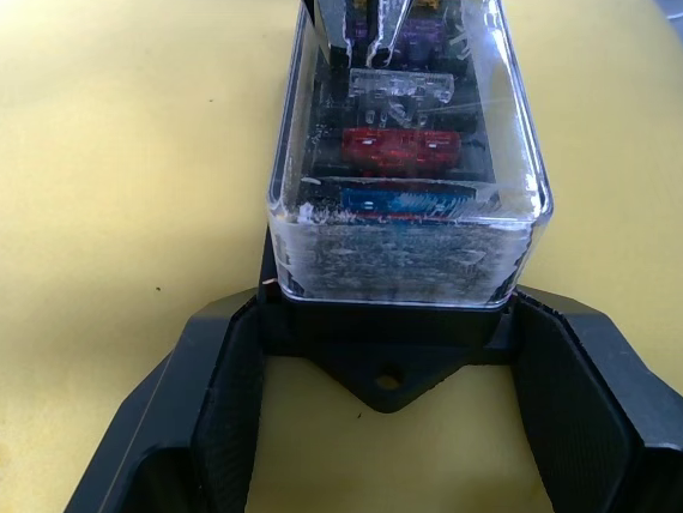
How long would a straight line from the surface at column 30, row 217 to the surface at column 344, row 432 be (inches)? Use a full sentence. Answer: A string stretched from the surface at column 30, row 217 to the surface at column 344, row 432 would measure 4 in.
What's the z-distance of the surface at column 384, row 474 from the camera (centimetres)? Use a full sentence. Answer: The surface at column 384, row 474 appears at a camera distance of 9 cm.
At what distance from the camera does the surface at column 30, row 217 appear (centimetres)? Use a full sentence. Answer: The distance between the lens and the surface at column 30, row 217 is 12 cm.
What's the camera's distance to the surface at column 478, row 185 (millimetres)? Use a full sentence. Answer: The distance from the camera to the surface at column 478, row 185 is 73 mm.
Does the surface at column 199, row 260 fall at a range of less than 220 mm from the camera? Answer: yes
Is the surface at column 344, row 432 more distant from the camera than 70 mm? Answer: yes
